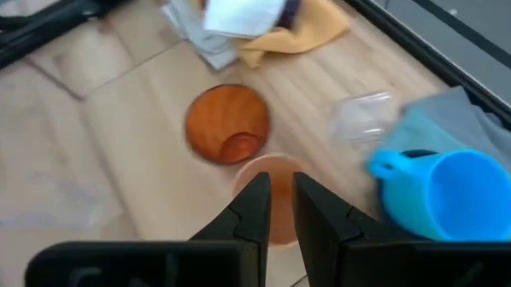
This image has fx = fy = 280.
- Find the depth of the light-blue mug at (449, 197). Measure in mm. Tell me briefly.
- Looks like 312 mm.
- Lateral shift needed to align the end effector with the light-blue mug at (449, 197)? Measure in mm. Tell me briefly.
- Best guess: 206 mm right.
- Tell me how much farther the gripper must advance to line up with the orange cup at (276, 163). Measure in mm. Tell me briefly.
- 135 mm or so.
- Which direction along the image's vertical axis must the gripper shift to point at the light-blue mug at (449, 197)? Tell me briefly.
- Down, toward the light-blue mug at (449, 197).
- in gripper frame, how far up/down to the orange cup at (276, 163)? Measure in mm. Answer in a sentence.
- It's 59 mm down.
